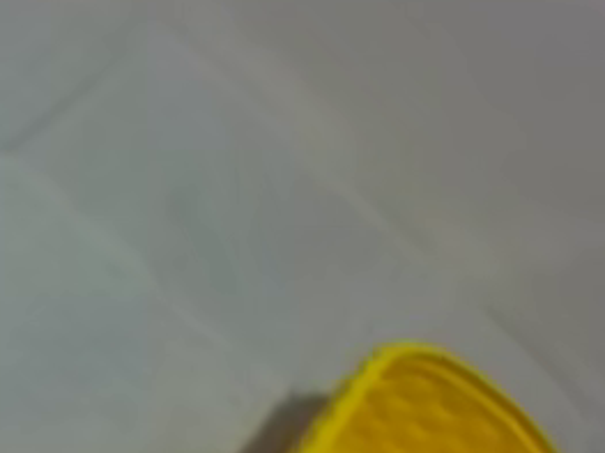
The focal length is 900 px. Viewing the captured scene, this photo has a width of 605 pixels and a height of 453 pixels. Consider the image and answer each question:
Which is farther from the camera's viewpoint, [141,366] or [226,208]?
[226,208]

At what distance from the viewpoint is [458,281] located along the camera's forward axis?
2.137 feet

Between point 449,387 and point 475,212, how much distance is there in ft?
0.656

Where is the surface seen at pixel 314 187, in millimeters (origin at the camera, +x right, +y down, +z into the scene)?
(8, -27, 623)

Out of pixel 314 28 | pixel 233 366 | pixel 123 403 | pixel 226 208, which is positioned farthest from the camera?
pixel 314 28

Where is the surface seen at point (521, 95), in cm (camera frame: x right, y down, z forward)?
(14.5, -8.8, 57.9)

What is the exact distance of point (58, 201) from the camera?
1.640 feet

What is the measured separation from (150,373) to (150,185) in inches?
5.03

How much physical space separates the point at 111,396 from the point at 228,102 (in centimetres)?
25.1

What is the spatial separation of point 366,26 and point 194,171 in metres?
0.152

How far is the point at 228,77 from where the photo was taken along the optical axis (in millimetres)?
636

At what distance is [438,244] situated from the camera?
647 mm

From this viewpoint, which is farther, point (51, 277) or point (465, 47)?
point (465, 47)

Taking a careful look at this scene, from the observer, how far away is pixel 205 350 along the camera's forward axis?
19.69 inches

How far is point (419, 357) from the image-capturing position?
1.451 feet

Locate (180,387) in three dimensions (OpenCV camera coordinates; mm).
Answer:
(-66, 87, 477)

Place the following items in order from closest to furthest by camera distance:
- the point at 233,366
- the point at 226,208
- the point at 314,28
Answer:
1. the point at 233,366
2. the point at 226,208
3. the point at 314,28

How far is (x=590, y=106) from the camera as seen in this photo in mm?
566

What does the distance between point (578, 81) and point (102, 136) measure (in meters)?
0.307

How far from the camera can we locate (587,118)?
0.570 metres

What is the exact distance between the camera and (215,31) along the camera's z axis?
2.061 feet

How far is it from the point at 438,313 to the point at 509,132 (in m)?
0.136
